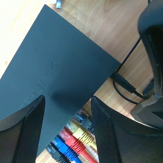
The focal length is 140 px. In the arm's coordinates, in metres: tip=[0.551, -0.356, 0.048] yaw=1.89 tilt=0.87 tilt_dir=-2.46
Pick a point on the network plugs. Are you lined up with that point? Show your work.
Network plugs: pixel (73, 140)
Going straight down, the gripper lands at: (67, 98)
Offset right in the picture ≈ 0.003 m
Offset up in the picture ≈ -0.051 m
Picture right, in the arm's axes = (cos(yaw), sin(yaw)) = (cos(1.89), sin(1.89)) = (-0.314, 0.949)
Picture up, in the arm's axes = (-sin(yaw), cos(yaw)) = (-0.949, -0.314)
Move = offset right × picture right + offset up × picture up = 0.003 × (-0.314, 0.949) + (-0.051) × (-0.949, -0.314) = (0.047, 0.019) m
Target = tip + move = (0.551, -0.356) + (0.047, 0.019) = (0.598, -0.337) m
Length of the move = √(0.047² + 0.019²) = 0.051 m
Lined up (within 0.02 m)? 0.051 ≥ 0.02, so no
